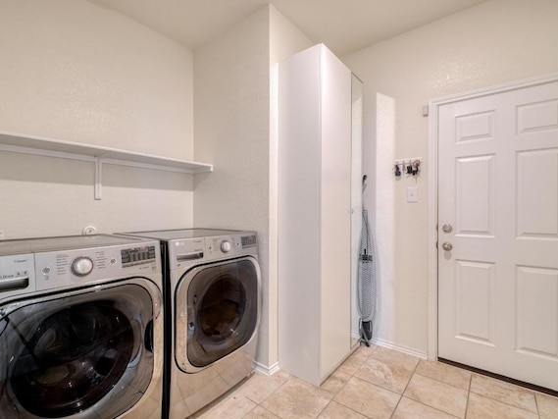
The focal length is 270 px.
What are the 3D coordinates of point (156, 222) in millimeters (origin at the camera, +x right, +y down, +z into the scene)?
(-1001, 105, 2175)

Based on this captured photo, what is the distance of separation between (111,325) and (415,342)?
212 cm

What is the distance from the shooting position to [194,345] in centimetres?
143

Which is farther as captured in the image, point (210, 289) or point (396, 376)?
point (396, 376)

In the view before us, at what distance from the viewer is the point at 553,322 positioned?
175 cm

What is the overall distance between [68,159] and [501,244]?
9.50ft

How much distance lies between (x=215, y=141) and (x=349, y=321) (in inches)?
69.7

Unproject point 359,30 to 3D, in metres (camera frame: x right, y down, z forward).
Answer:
(0.63, -1.42, 2.22)

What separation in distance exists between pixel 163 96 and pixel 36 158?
3.38 feet

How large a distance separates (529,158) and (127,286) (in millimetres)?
2422

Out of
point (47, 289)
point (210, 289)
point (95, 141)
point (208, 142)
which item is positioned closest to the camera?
point (47, 289)

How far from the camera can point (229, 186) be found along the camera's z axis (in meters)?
2.12

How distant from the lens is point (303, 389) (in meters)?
1.73

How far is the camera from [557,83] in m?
1.73

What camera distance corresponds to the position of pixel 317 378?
176 cm

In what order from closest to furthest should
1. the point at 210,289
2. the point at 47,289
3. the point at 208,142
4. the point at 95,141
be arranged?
1. the point at 47,289
2. the point at 210,289
3. the point at 95,141
4. the point at 208,142

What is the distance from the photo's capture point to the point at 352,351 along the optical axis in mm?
2183

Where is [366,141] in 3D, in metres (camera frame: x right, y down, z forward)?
(0.74, -0.58, 2.39)

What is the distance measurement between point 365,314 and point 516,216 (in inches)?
49.1

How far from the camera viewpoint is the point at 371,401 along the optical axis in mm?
1632

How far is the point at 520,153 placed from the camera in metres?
1.83

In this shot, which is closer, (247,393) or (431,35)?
(247,393)
